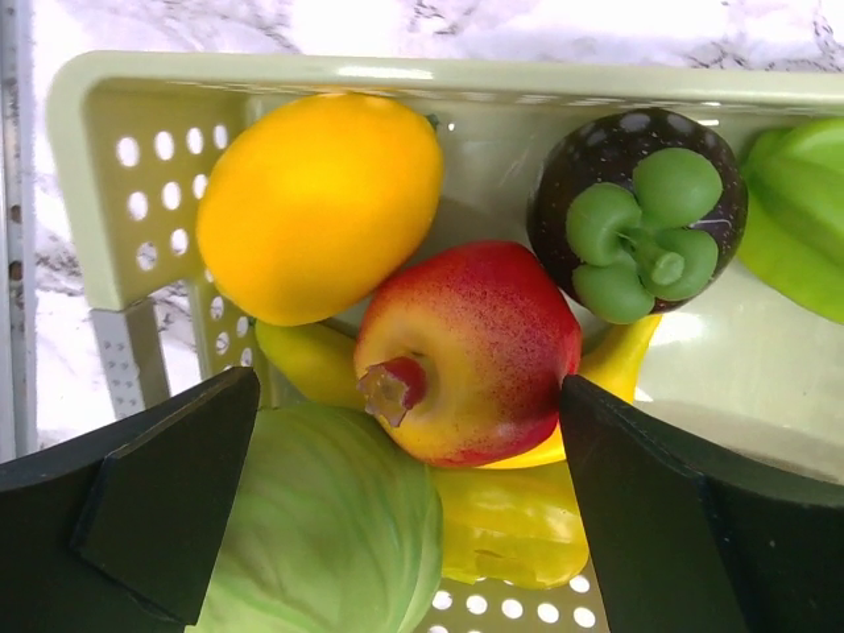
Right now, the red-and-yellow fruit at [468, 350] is 2.2 cm from the gripper tips.
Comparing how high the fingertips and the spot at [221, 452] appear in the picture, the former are higher.
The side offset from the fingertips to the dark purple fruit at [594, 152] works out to 5.4 cm right.
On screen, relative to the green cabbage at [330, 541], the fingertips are higher.
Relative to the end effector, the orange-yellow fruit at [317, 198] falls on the left.
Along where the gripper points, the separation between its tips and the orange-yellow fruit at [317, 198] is 4.1 cm.
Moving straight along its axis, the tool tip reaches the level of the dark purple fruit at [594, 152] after 4.9 cm.
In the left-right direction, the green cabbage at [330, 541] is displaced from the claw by 1.9 cm left.
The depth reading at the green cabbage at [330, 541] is 13.9 cm.
